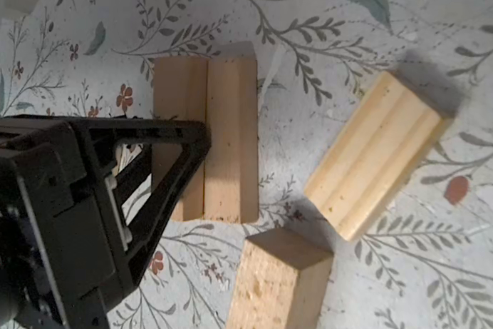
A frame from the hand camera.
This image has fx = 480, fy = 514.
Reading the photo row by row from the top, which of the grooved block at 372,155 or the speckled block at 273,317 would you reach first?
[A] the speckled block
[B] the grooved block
[B]
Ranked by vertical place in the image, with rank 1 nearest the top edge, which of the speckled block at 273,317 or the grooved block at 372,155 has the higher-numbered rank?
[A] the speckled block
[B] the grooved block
[A]
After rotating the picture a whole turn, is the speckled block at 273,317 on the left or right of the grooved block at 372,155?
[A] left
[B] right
[A]
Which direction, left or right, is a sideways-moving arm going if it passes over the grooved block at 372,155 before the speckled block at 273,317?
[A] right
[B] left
[B]
